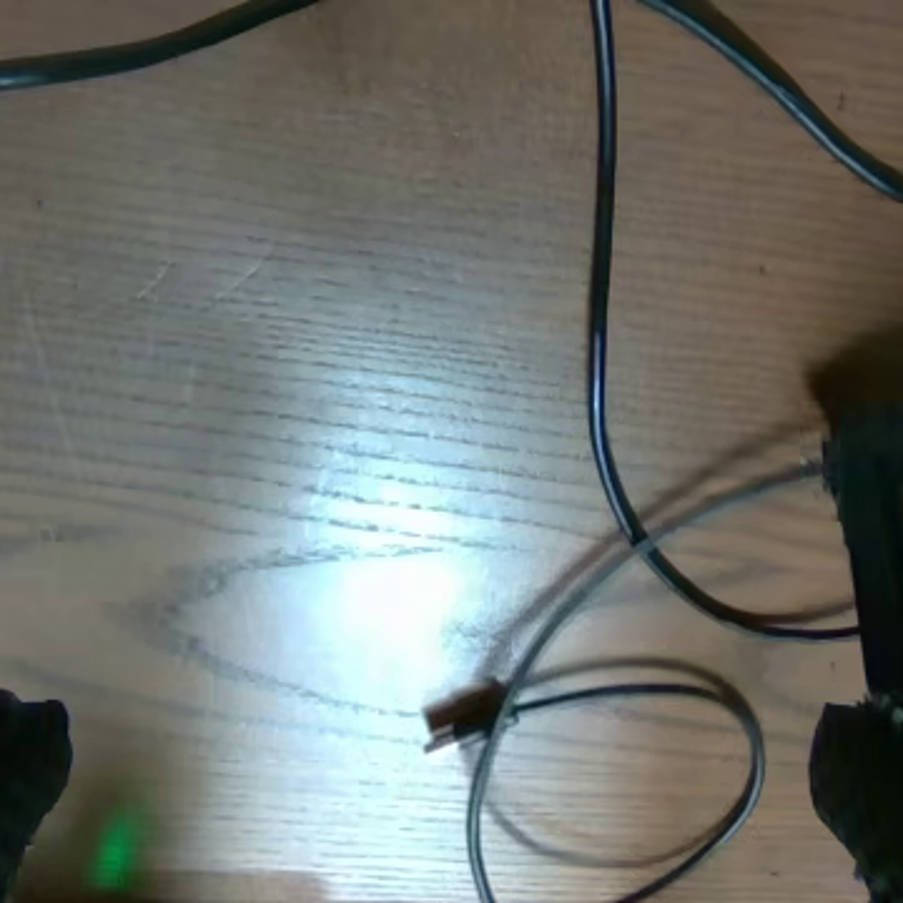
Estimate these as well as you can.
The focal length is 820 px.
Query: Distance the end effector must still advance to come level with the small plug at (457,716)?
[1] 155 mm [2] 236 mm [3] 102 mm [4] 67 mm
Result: 1
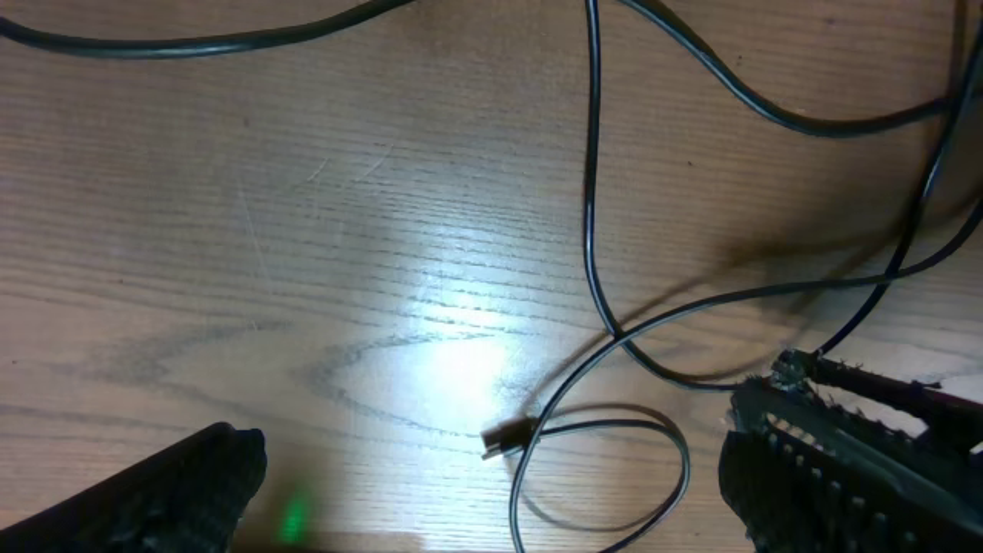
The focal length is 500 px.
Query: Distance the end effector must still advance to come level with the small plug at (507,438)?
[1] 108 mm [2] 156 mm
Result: 2
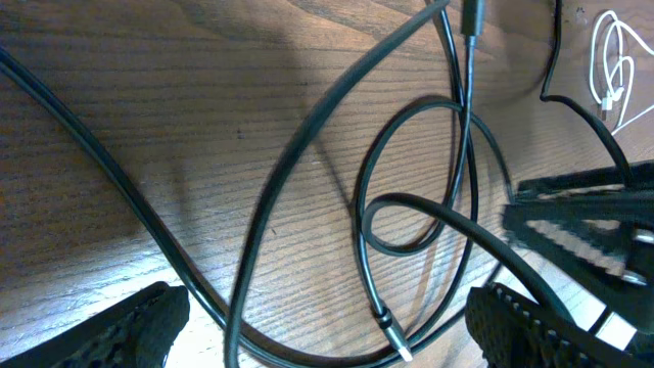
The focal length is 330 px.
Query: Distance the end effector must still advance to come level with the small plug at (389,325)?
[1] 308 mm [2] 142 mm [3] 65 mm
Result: 3
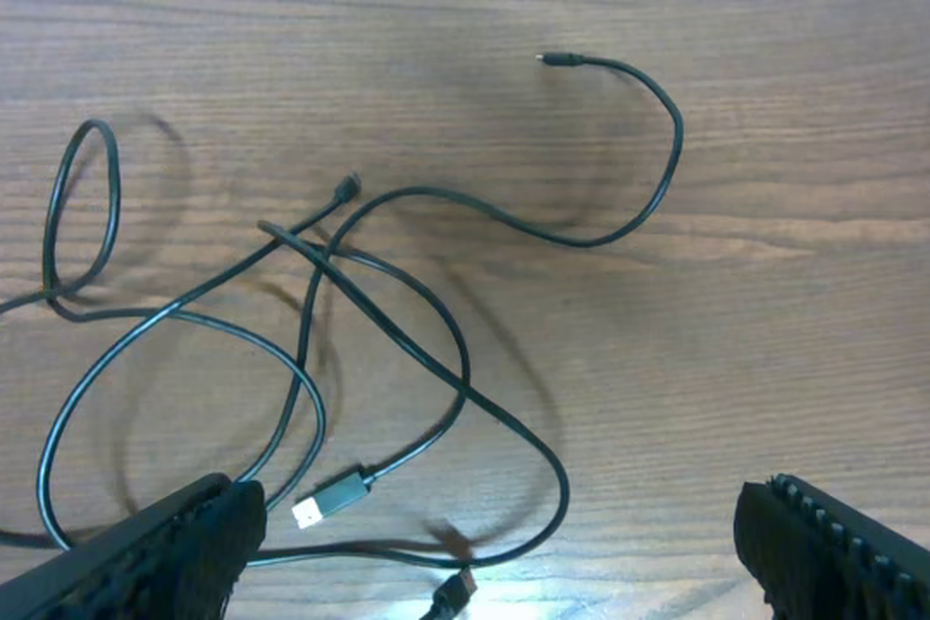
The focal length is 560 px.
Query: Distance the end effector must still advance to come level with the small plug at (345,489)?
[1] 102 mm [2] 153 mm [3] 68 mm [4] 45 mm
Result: 2
